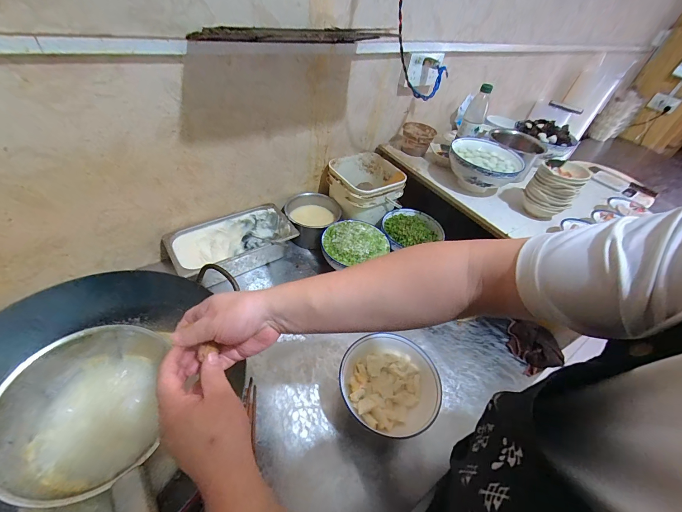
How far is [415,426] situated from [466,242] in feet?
1.356

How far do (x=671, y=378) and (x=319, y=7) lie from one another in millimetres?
844

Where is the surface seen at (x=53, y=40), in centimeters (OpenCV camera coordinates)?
(-45.2, -33.8, 46.6)

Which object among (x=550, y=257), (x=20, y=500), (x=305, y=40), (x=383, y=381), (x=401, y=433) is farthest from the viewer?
(x=305, y=40)

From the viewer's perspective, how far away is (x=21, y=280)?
667 millimetres

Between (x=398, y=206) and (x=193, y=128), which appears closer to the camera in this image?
(x=193, y=128)

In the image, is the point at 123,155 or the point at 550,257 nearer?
the point at 550,257

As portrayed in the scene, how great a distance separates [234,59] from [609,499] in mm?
825

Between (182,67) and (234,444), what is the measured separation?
67.1 centimetres

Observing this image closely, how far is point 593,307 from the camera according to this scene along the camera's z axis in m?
0.250

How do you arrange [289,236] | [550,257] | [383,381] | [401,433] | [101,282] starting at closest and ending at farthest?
[550,257]
[101,282]
[401,433]
[383,381]
[289,236]

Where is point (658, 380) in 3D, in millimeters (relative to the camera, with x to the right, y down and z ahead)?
(214, 84, 200)

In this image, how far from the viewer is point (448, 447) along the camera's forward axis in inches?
23.88

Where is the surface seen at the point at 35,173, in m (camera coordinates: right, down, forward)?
(-0.582, -0.158, 0.565)

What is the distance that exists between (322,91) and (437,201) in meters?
0.474

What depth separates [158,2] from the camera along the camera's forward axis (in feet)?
1.685

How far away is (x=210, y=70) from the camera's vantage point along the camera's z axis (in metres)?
0.617

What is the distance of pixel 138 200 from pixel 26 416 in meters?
0.457

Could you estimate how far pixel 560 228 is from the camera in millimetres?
767

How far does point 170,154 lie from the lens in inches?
26.84

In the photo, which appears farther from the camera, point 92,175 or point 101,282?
point 92,175

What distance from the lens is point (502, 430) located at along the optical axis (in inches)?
13.24

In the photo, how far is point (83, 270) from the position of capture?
72.8 cm
